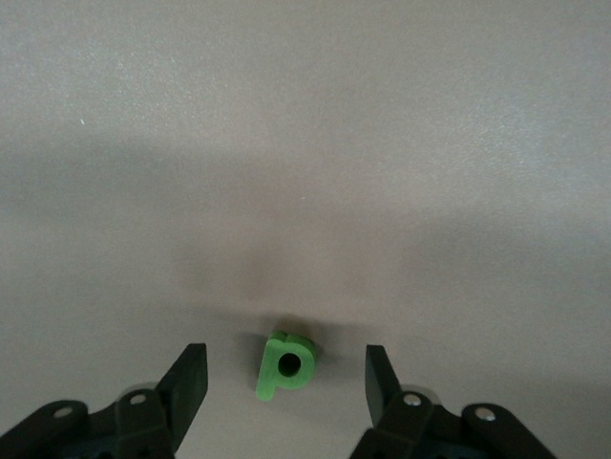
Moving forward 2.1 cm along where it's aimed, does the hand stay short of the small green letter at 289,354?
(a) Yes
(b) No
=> b
